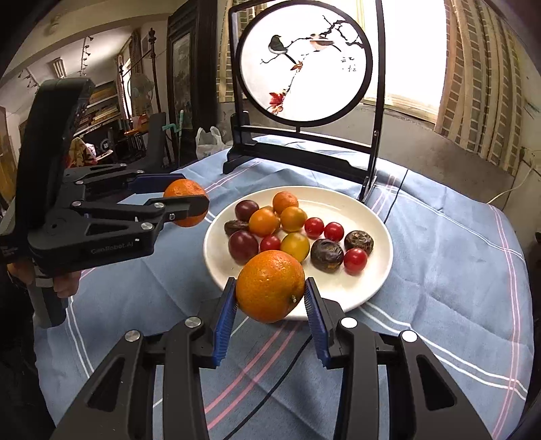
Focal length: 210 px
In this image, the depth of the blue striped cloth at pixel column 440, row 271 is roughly 0.24 m.
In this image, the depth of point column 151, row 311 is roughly 0.22 m.
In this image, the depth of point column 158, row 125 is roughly 1.60 m.
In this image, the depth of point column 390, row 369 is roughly 0.06 m.
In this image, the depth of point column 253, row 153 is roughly 0.52 m.
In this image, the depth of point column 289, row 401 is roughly 0.14 m.
